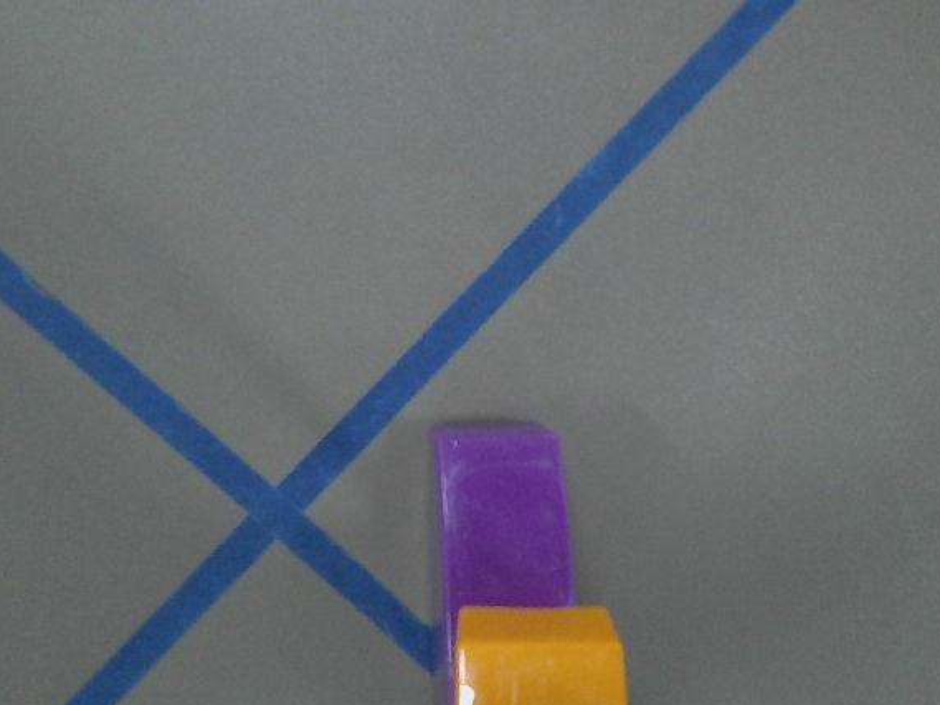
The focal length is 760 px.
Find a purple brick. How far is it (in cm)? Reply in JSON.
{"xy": [503, 515], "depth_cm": 18.1}
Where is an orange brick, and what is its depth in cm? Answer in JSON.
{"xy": [541, 694], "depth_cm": 13.6}
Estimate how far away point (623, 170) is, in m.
0.199
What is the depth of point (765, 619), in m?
0.217
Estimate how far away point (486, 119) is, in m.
0.196
